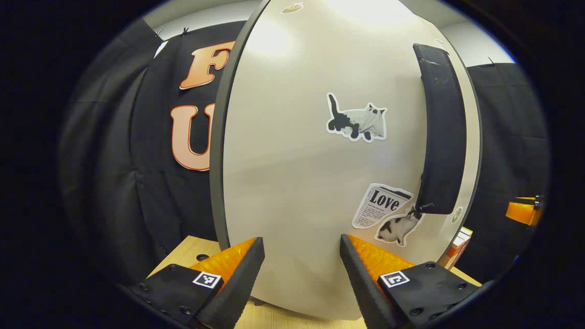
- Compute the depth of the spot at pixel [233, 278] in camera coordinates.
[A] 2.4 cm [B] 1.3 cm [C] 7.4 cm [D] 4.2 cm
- C
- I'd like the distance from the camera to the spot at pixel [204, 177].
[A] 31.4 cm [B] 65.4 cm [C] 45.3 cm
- B
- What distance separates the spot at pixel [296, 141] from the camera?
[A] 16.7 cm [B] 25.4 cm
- A
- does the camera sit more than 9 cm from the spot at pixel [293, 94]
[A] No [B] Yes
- B
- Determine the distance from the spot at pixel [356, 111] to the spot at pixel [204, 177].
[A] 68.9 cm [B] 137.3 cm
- A
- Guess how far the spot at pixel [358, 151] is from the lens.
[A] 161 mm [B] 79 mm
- A
